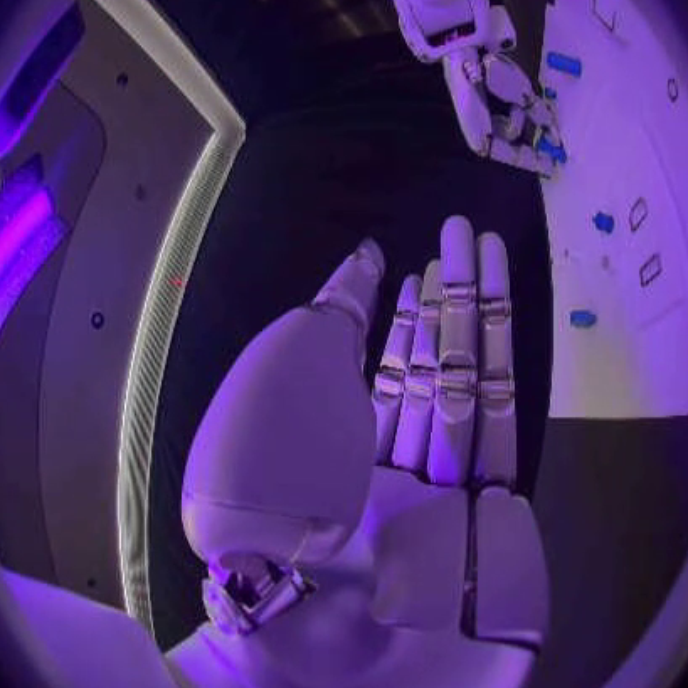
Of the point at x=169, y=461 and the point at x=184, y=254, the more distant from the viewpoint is the point at x=184, y=254.
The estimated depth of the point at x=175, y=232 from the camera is 104 centimetres.
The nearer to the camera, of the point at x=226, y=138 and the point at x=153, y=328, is the point at x=153, y=328.
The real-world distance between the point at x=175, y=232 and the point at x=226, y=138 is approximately 70 centimetres.
